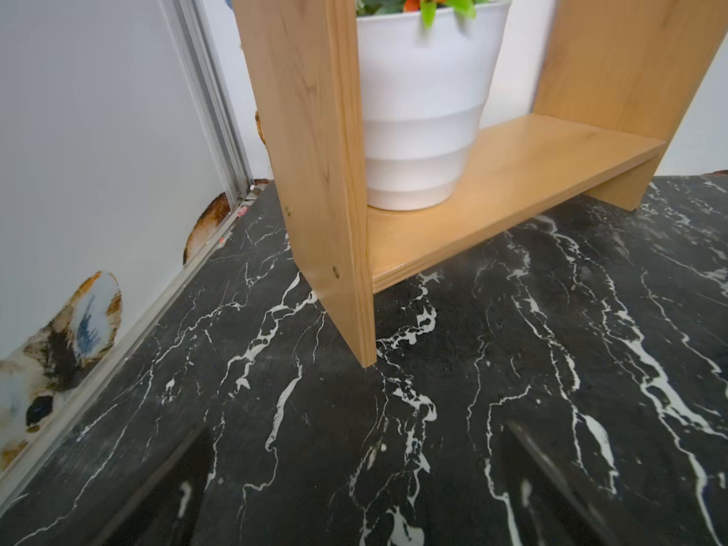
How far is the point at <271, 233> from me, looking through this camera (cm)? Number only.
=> 37.5
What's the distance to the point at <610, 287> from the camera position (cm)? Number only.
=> 27.0
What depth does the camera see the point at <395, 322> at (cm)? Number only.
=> 25.9
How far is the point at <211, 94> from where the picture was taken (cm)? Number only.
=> 43.3
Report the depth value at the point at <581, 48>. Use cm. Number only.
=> 33.5
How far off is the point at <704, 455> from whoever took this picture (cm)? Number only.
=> 17.4
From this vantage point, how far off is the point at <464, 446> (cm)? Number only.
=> 18.5
